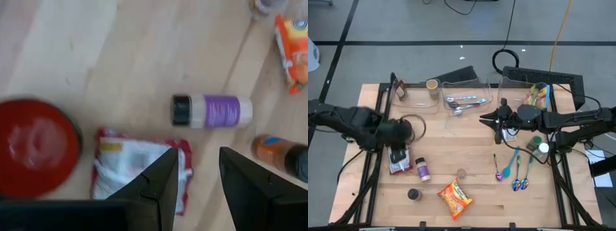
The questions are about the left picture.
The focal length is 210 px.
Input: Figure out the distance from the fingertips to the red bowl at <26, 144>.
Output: 24.0 centimeters.
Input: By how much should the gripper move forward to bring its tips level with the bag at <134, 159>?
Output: 13.2 centimeters.
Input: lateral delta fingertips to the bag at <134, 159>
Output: Left by 6.6 centimeters.
